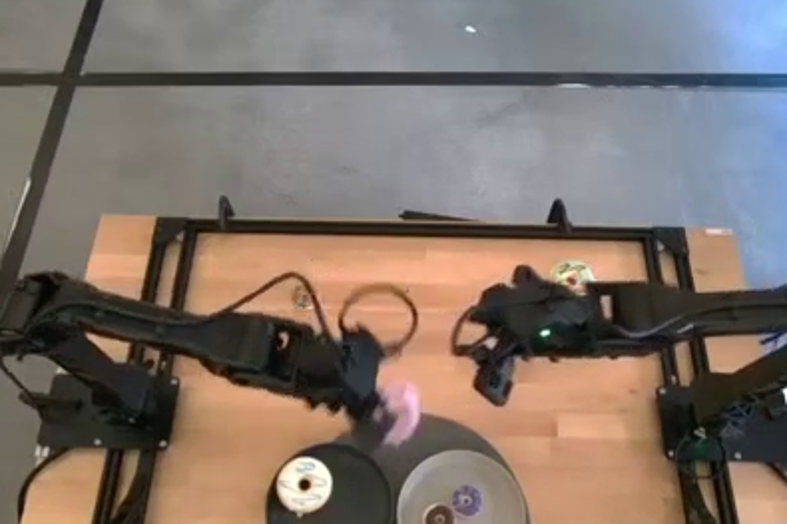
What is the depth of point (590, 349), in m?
0.715
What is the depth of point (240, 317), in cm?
69.0
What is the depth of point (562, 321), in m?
0.663
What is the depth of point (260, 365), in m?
0.677
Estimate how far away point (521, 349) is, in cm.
77.6
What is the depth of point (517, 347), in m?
0.777
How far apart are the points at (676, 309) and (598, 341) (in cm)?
8.8
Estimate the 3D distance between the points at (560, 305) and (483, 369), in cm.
15.0
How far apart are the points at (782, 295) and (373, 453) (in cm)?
48.7
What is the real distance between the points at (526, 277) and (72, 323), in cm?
52.3
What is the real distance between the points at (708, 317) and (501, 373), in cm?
23.6
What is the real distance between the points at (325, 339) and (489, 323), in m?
0.239
